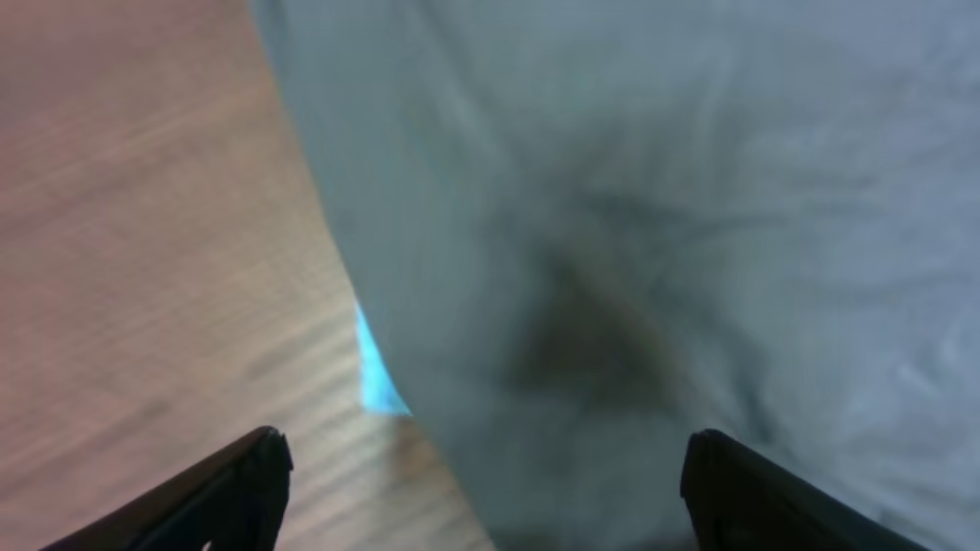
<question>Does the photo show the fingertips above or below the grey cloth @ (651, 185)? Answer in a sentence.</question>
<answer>The fingertips appear below the grey cloth @ (651, 185) in the photo.</answer>
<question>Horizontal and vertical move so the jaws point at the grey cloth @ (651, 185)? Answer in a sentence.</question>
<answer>Move 6.0 centimeters right and 2.5 centimeters up.</answer>
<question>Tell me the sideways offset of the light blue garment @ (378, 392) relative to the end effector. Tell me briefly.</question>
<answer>Estimate: 3.9 centimeters left.</answer>
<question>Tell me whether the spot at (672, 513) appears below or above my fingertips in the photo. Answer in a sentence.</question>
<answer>In the photo, the spot at (672, 513) is below the fingertips.</answer>
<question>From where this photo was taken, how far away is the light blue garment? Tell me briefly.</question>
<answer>Estimated at 17.8 centimeters.</answer>
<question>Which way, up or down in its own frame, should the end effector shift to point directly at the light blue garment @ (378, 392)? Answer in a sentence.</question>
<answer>The gripper should go down.</answer>
